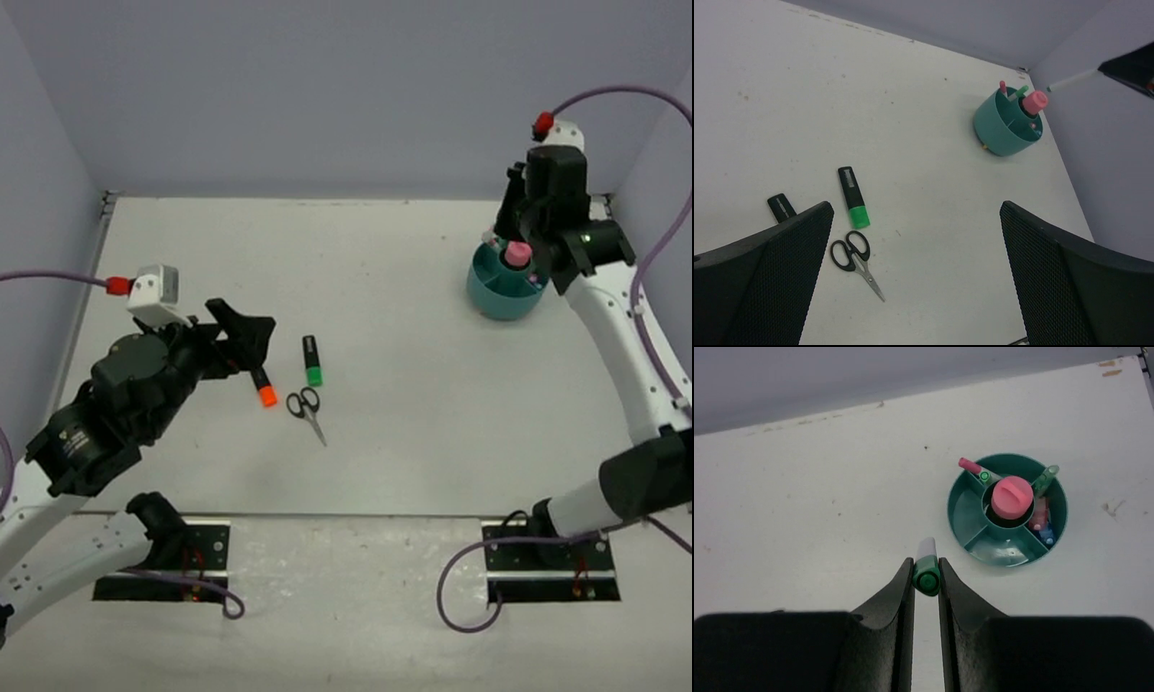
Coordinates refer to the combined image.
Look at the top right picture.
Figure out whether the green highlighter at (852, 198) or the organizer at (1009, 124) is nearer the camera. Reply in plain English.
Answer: The nearer to the camera, of the organizer at (1009, 124) and the green highlighter at (852, 198), is the green highlighter.
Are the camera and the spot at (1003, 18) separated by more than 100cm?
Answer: No.
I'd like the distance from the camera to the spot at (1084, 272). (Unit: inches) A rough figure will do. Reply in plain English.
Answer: The distance between the lens and the spot at (1084, 272) is 3in.
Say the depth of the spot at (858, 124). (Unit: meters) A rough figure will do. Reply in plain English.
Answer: Looking through the camera, the spot at (858, 124) is about 0.52m away.
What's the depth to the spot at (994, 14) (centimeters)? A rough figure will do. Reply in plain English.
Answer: Relative to the camera, the spot at (994, 14) sits at a depth of 72cm.
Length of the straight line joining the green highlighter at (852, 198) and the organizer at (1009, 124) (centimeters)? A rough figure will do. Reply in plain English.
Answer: From the green highlighter at (852, 198) to the organizer at (1009, 124) it is 38cm.
